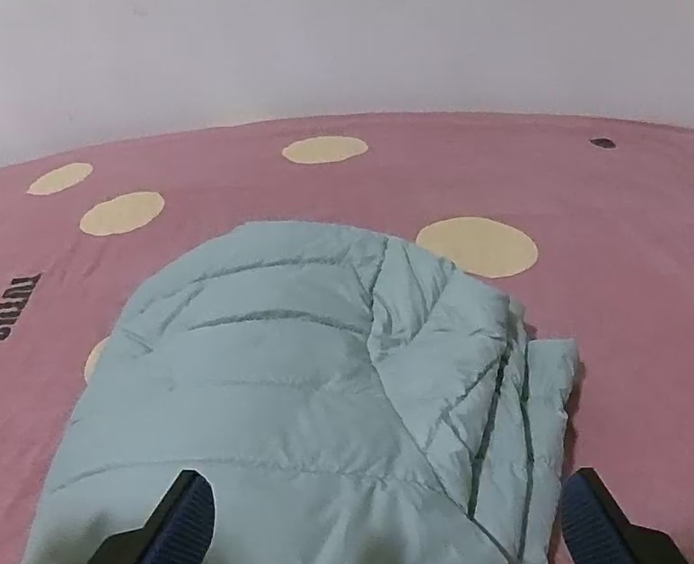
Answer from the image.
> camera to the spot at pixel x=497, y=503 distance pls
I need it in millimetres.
229 mm
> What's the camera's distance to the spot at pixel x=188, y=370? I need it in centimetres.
26.1 cm
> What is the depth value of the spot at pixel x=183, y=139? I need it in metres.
0.845 m
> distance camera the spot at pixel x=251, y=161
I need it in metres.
0.727 m
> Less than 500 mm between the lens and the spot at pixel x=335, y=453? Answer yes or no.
yes
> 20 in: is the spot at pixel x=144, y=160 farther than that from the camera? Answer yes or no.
yes
